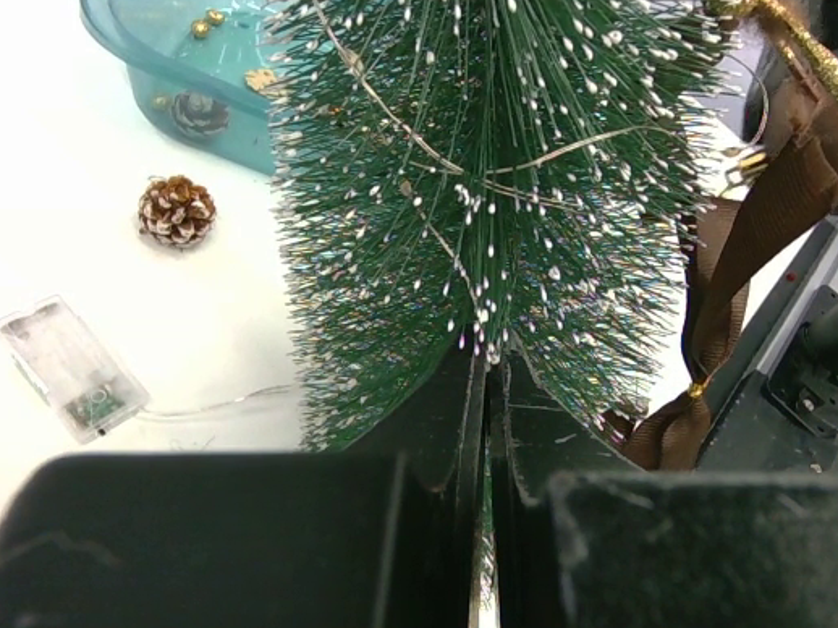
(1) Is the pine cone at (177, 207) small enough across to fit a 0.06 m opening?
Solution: yes
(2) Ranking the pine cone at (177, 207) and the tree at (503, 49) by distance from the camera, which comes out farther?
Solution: the pine cone
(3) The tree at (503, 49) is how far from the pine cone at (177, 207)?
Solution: 0.330 m
